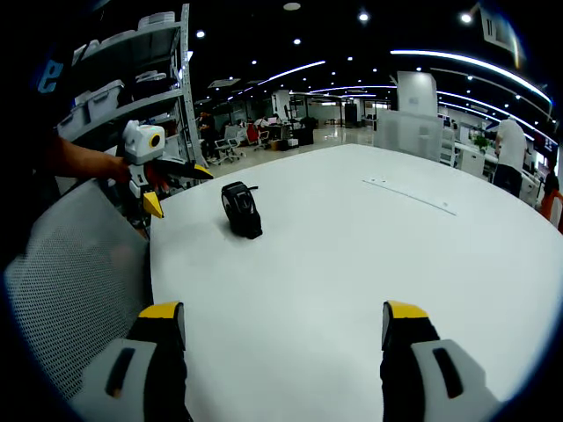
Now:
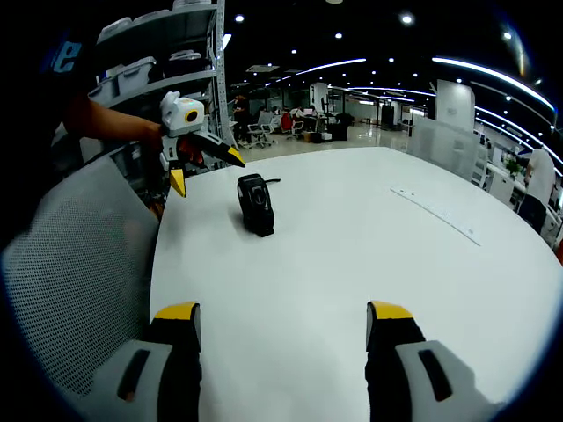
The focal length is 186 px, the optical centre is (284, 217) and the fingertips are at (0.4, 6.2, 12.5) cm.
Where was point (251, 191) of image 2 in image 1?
[236, 197]
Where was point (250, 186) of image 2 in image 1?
[235, 193]
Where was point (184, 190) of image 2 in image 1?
[161, 211]
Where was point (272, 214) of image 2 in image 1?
[258, 217]
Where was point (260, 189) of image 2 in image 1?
[245, 194]
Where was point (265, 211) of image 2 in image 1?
[251, 214]
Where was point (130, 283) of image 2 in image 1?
[131, 304]
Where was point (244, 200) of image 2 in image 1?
[230, 206]
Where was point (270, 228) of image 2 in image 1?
[259, 230]
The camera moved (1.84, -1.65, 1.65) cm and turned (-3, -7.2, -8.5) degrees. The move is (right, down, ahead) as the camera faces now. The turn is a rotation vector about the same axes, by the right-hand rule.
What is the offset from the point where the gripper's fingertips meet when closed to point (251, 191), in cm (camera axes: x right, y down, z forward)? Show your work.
Same point in image 1: (236, 197)
Lens distortion: small
With the camera's turn undone = (236, 197) rotated by (3, 7.2, 8.5) degrees = (264, 183)
Shift in x = 264 - 251 = 13 px
Pixels from centre = 264 - 284 = -20 px
Depth = (focal length × move right - pixels from centre × move ahead) / shift = (186 × 1.84 - (-20) × 1.65) / 13 = (342.24 - (-33)) / 13 = 375.24 / 13 = 28.9 cm
Right of the camera ≈ -5.3 cm
Down from the camera ≈ -4.1 cm
From the fingertips = (right, down, depth) - fingertips = (-5.3, -4.1, 28.9) - (0.4, 6.2, 12.5) = (-5.7, -10.3, 16.4) cm
Would the fingertips close on that exact spot? no
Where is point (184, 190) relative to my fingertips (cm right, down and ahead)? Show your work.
Same point in image 1: (161, 211)
Lens distortion: too large to triangulate
Depth ≈ 27.4 cm
Right of the camera ≈ -16.6 cm
Down from the camera ≈ -4.5 cm
From the fingertips = (right, down, depth) - fingertips = (-16.6, -4.5, 27.4) - (0.4, 6.2, 12.5) = (-17.0, -10.7, 14.9) cm
Would the fingertips close on that exact spot? no
